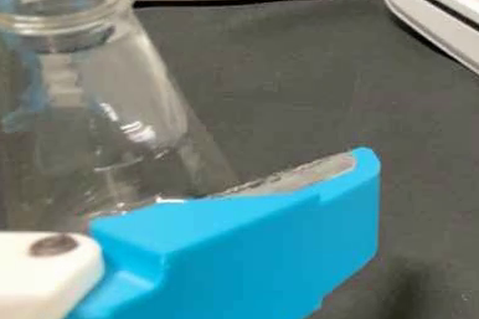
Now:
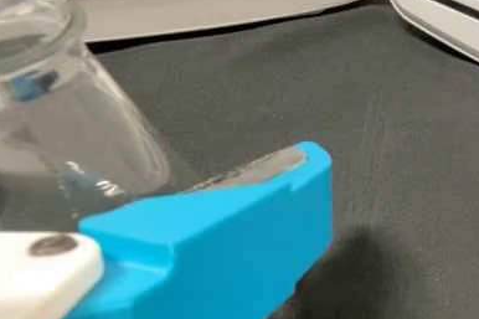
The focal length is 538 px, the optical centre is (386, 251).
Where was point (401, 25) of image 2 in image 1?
[389, 17]
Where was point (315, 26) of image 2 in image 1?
[310, 9]
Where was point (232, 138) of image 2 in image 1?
[228, 104]
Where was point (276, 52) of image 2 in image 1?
[272, 29]
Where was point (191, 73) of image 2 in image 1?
[192, 40]
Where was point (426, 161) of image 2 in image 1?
[402, 143]
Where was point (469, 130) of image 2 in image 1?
[442, 119]
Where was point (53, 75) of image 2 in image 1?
[112, 33]
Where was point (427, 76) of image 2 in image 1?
[409, 66]
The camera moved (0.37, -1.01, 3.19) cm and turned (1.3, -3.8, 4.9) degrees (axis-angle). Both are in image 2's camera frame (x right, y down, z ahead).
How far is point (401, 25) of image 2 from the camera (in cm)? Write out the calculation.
Match in image 1: (389, 17)
Lens distortion: small
With the camera's turn undone = (389, 17) rotated by (-1.3, 3.8, -4.9) degrees = (405, 30)
Disparity in y = 30 - 25 = 5 px, too small to triangulate
Depth by eye: about 32.2 cm
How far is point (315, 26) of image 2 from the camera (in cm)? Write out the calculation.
Match in image 1: (310, 9)
Lens distortion: small
With the camera's turn undone = (310, 9) rotated by (-1.3, 3.8, -4.9) degrees = (327, 31)
Disparity in x = 327 - 315 = 12 px
Pixels from centre = 327 - 386 = -59 px
Depth = (focal length * move right - pixels from centre * move ahead) / disparity = (538 * 0.37 - (-59) * 3.19) / 12 = (199.06 - (-188.21)) / 12 = 387.27 / 12 = 32.3 cm
